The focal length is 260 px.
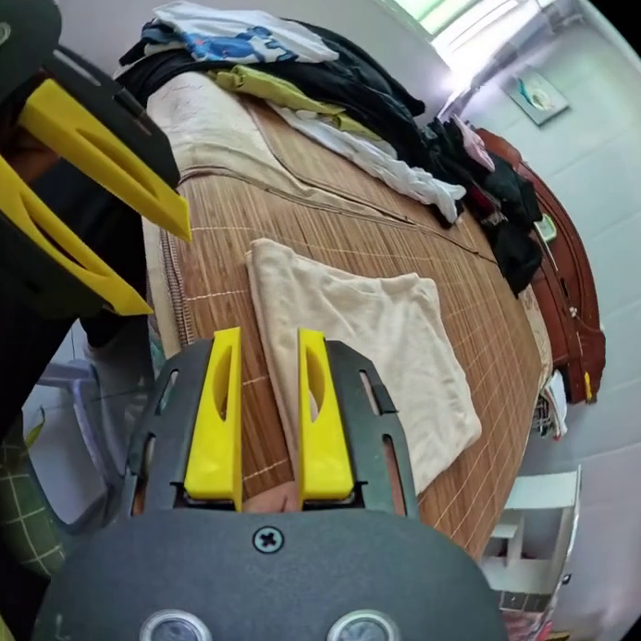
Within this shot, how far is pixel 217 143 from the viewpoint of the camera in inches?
10.38

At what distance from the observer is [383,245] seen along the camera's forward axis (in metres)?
0.479

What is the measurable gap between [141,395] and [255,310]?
63.3cm

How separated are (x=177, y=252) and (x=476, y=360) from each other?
683 millimetres

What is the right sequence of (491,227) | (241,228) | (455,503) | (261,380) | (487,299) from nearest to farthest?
1. (261,380)
2. (241,228)
3. (455,503)
4. (487,299)
5. (491,227)

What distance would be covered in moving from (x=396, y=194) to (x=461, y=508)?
2.415 ft

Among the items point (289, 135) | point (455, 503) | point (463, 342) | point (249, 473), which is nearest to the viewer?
point (249, 473)

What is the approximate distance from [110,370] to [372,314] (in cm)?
70.6

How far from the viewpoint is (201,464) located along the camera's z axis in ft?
0.186

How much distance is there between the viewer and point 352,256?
0.397 metres

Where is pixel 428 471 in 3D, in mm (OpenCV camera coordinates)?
(165, 210, 322)

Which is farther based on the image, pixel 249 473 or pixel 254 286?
pixel 254 286

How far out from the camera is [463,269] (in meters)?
0.779

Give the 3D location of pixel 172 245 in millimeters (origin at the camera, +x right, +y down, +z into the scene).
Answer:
(-125, -68, 194)

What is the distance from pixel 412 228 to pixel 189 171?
0.531 metres

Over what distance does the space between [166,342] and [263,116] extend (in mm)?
493

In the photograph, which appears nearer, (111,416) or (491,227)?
(111,416)

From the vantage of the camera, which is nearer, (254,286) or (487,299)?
(254,286)

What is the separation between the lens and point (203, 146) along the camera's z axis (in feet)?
0.813

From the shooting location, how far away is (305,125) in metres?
0.495

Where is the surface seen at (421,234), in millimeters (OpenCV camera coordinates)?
(262, -220, 632)

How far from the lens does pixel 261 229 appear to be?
26.7 centimetres

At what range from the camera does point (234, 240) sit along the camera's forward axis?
23.4cm
